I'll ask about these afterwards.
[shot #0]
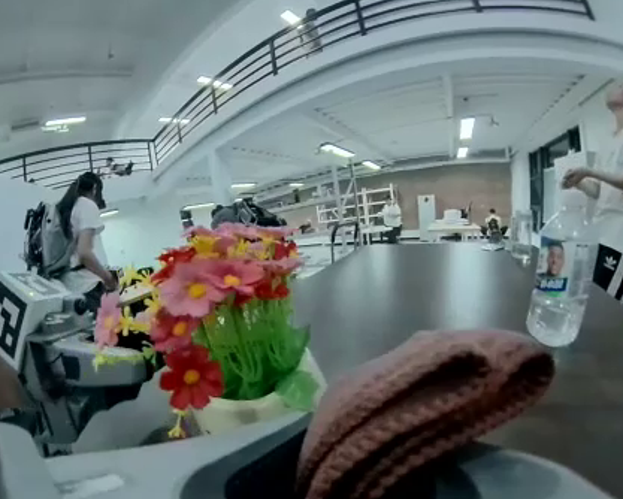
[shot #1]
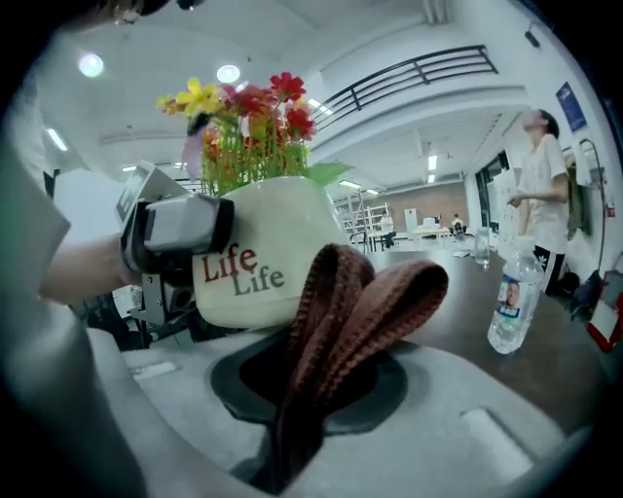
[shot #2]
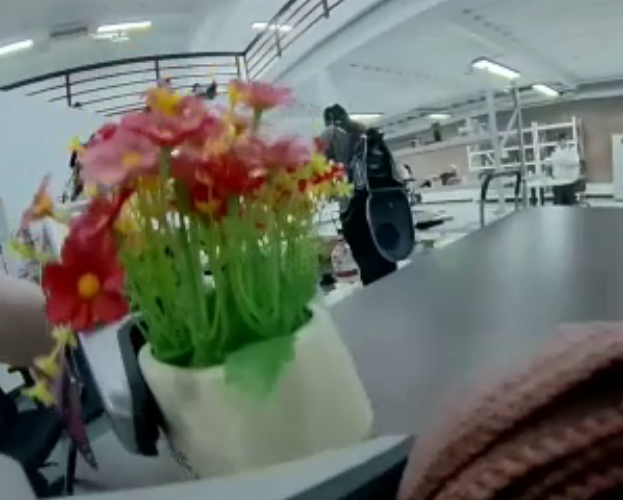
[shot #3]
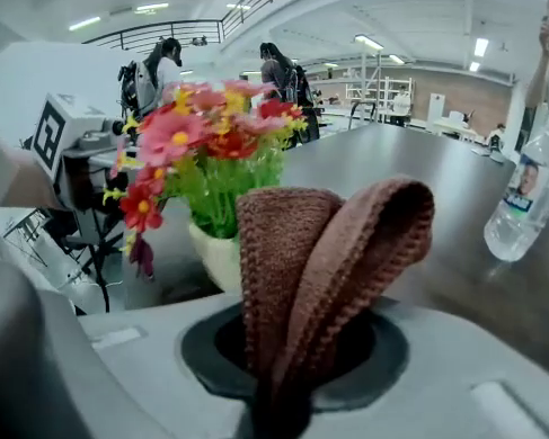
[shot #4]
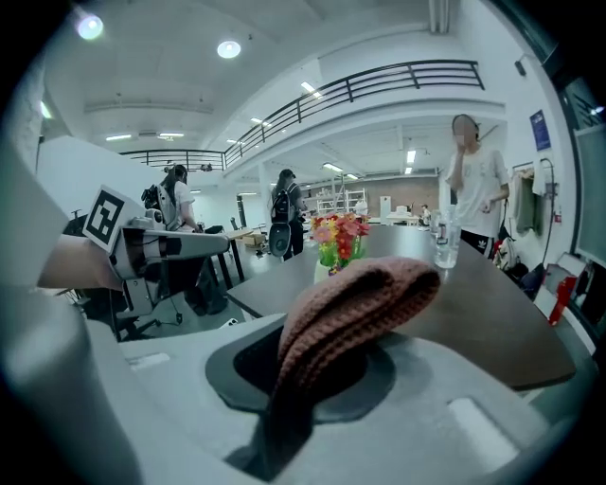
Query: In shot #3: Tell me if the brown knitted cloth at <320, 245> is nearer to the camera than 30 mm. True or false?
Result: false
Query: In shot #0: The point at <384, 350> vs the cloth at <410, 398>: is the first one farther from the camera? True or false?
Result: true
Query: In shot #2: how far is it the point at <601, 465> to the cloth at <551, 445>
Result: A string stretched from the point at <601, 465> to the cloth at <551, 445> would measure 14 mm.
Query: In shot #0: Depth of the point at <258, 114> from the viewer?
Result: The depth at the point at <258, 114> is 2932 mm.
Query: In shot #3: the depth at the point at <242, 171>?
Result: The distance from the camera to the point at <242, 171> comes out to 121 mm.
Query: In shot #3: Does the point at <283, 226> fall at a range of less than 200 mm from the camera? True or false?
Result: true
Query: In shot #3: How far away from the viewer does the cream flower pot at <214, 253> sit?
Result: The distance between the lens and the cream flower pot at <214, 253> is 140 mm.
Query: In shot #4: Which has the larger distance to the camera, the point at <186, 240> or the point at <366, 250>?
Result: Between the point at <366, 250> and the point at <186, 240>, the one that lies farther from the camera is the point at <366, 250>.
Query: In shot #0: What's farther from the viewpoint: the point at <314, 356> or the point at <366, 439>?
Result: Out of the point at <314, 356> and the point at <366, 439>, the one further from the camera is the point at <314, 356>.
